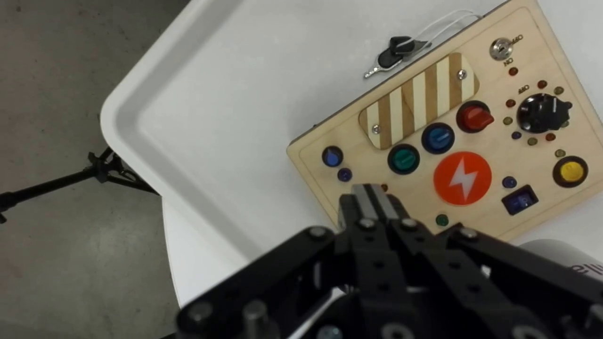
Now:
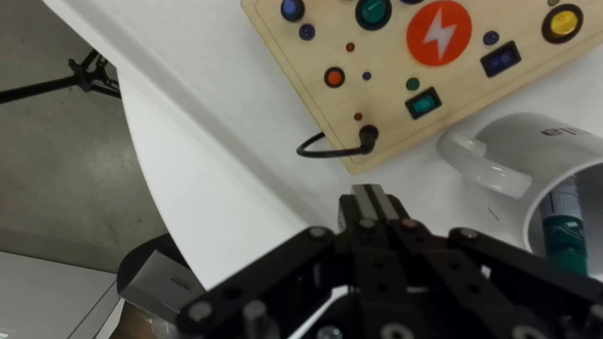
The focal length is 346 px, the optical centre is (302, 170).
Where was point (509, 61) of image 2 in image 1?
[527, 202]
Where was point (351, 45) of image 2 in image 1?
[385, 186]
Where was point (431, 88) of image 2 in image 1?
[459, 224]
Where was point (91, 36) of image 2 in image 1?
[146, 173]
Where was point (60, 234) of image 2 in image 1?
[51, 325]
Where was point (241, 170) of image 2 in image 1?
hidden
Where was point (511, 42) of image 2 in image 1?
[527, 186]
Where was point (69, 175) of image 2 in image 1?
[69, 262]
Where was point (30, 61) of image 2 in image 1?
[49, 151]
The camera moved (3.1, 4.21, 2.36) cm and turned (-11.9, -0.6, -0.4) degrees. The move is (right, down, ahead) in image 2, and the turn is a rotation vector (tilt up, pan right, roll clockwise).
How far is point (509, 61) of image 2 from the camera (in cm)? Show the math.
Match in image 1: (527, 202)
Lens distortion: small
Without the rotation = (527, 202) rotated by (11.9, 0.6, 0.4) degrees = (533, 131)
Parallax in y = 131 − 61 = 70 px
Pixels from centre = 131 − 170 = -39 px
Depth = (focal length × move down − pixels from centre × move ahead) / parallax = (346 × 4.21 − (-39) × 2.36) / 70 = (1456.66 − (-92.04)) / 70 = 1548.7 / 70 = 22.1 cm
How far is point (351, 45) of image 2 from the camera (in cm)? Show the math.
Match in image 1: (385, 186)
Lens distortion: small
Without the rotation = (385, 186) rotated by (11.9, 0.6, 0.4) degrees = (390, 114)
Parallax in y = 114 − 45 = 69 px
Pixels from centre = 114 − 170 = -56 px
Depth = (focal length × move down − pixels from centre × move ahead) / parallax = (346 × 4.21 − (-56) × 2.36) / 69 = (1456.66 − (-132.16)) / 69 = 1588.82 / 69 = 23.0 cm
